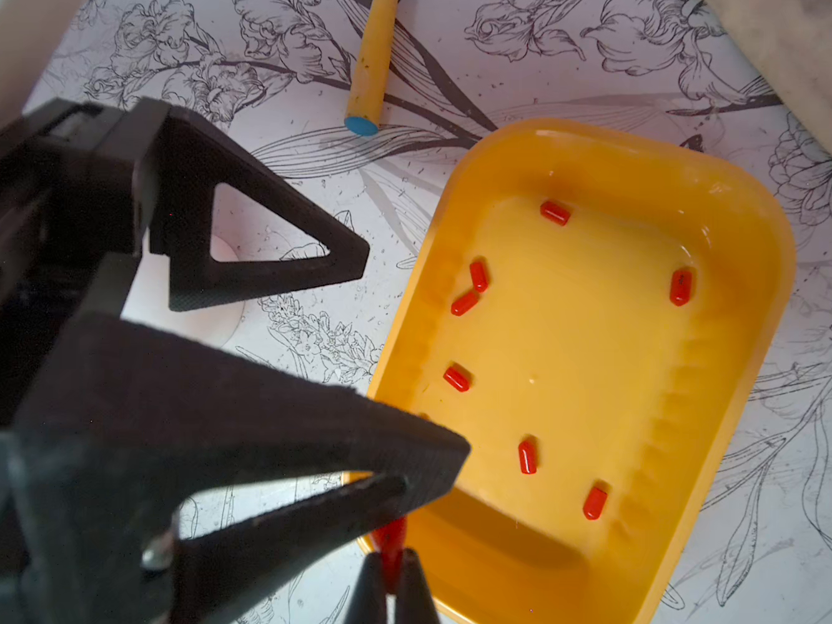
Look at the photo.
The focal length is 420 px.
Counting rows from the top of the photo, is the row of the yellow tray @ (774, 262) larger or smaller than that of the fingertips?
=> Smaller.
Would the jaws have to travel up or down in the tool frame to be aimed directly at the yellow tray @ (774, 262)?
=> Up.
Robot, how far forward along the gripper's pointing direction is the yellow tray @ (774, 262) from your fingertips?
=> 4.8 inches.
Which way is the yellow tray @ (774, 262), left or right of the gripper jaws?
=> Right.
